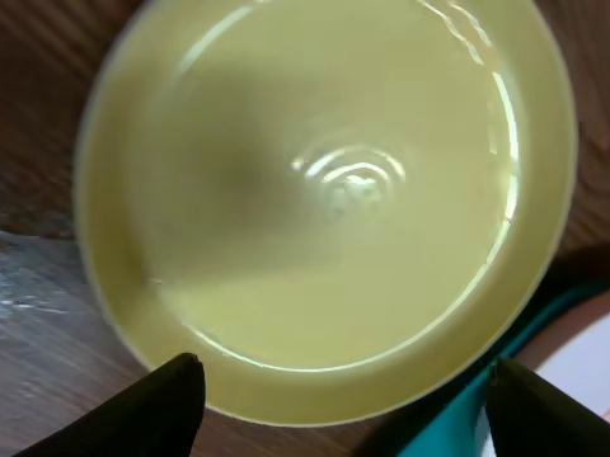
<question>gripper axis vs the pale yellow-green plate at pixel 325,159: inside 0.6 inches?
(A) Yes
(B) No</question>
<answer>(B) No</answer>
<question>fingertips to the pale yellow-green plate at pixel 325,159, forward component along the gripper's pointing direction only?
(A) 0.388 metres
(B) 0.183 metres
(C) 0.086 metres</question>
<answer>(C) 0.086 metres</answer>
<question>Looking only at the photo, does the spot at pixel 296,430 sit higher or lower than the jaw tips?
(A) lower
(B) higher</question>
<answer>(A) lower</answer>
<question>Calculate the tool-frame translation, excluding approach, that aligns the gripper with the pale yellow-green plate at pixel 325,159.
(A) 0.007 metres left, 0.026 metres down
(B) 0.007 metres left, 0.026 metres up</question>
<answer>(B) 0.007 metres left, 0.026 metres up</answer>
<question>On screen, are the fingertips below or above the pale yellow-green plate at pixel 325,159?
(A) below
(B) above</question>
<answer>(A) below</answer>
